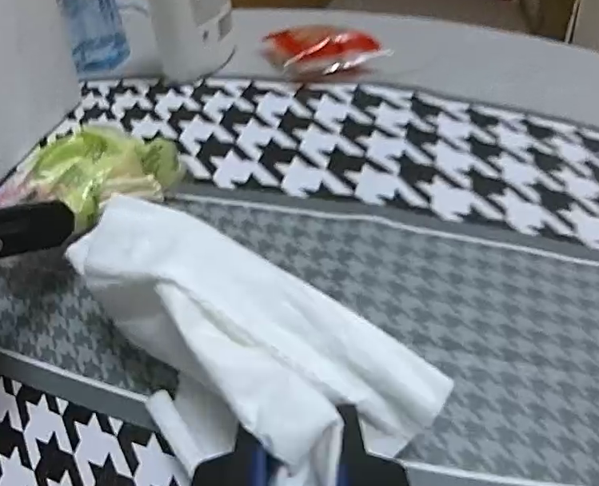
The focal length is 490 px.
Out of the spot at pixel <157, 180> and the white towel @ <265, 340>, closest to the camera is the white towel @ <265, 340>.
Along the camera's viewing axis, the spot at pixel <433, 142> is 25.7 centimetres out.
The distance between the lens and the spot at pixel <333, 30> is 32.1 centimetres.
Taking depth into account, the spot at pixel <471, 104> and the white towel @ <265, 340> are 23.3 centimetres apart.
